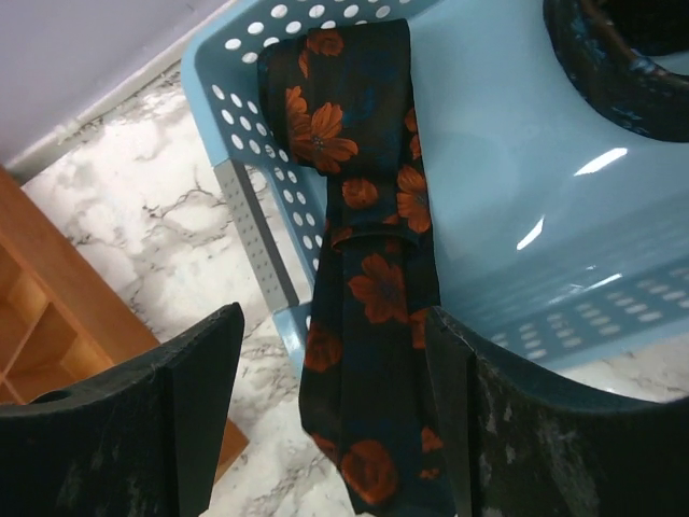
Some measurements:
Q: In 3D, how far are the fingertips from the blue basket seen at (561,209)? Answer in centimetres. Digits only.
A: 16.0
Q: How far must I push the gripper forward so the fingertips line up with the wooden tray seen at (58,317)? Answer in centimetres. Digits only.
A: 9.4
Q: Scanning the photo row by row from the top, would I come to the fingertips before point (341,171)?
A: no
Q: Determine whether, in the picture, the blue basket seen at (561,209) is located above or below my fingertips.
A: above
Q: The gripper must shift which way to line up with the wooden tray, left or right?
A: left
